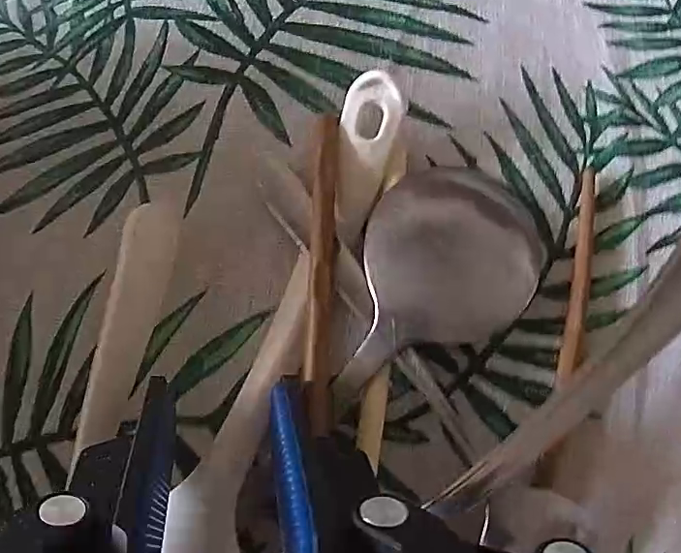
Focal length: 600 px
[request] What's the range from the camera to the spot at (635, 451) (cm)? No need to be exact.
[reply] 14
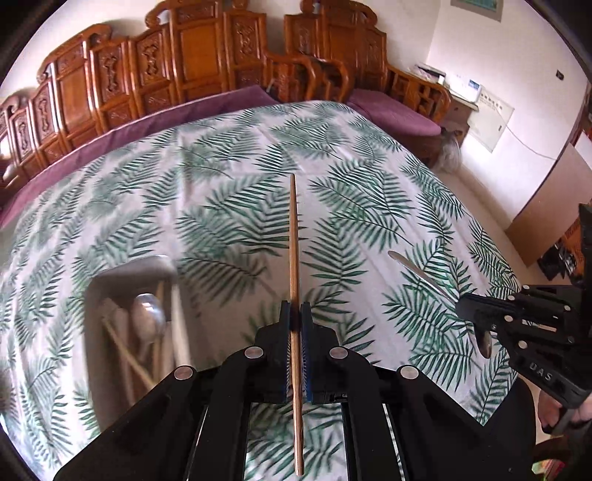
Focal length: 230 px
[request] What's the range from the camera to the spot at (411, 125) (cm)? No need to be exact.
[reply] 83
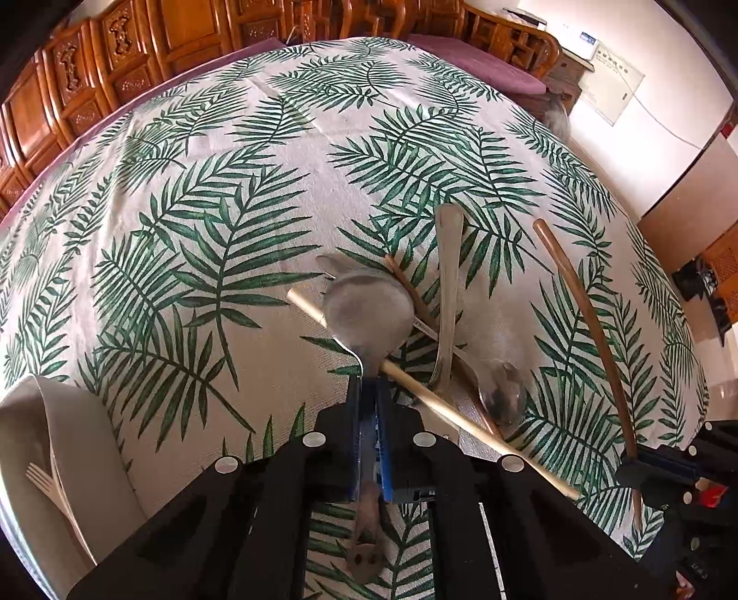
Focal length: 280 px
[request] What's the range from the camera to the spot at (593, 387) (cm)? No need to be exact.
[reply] 14
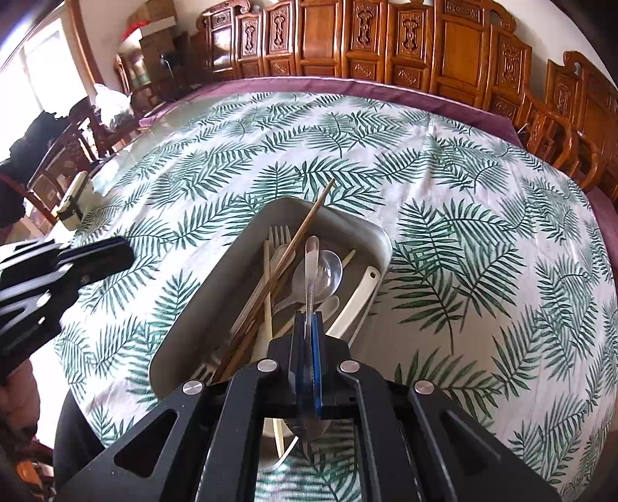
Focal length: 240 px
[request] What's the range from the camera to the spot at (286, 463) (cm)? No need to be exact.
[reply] 14
